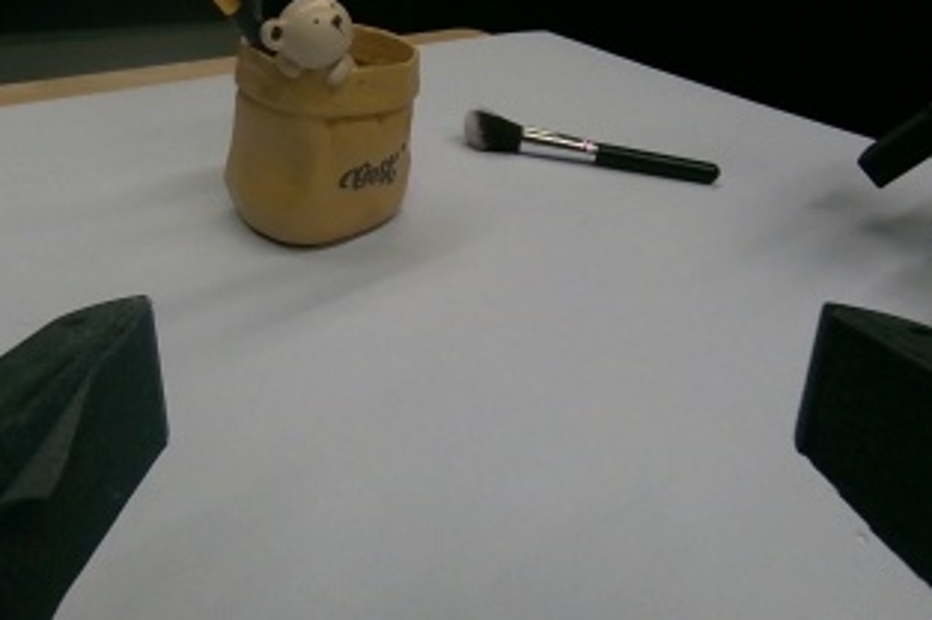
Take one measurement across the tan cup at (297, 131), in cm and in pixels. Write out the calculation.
Real size ≈ 7.5 cm
Edges: (234, 125), (409, 142)
Size in pixels = √((409 - 234)² + (142 - 125)²) = 176 px
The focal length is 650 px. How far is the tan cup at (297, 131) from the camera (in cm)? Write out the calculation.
Distance = focal length × real size / size in pixels = 650 × 7.5 / 176 = 27.7 cm
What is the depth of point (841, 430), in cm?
8.1
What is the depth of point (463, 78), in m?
0.506
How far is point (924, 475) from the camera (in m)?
0.071
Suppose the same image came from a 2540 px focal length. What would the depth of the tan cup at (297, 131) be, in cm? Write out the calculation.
Distance = focal length × real size / size in pixels = 2540 × 7.5 / 176 = 108.2 cm
